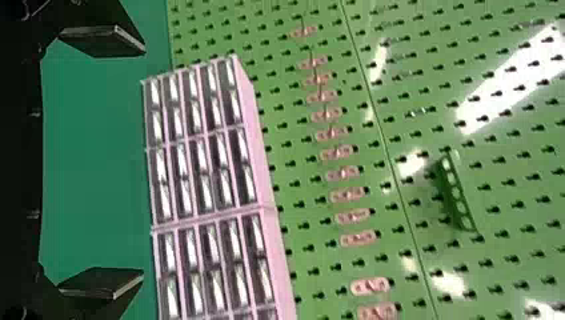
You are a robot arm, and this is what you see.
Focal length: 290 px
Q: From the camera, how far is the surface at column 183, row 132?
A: The depth of the surface at column 183, row 132 is 58 cm.
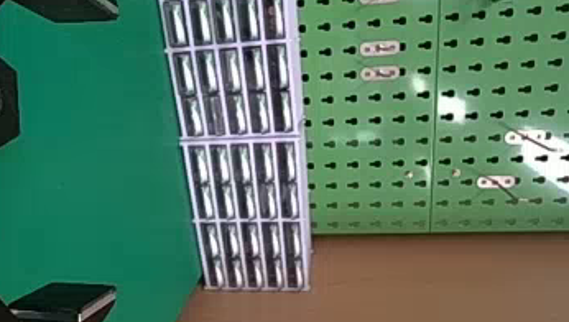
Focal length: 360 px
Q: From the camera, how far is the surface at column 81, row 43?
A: The depth of the surface at column 81, row 43 is 41 cm.
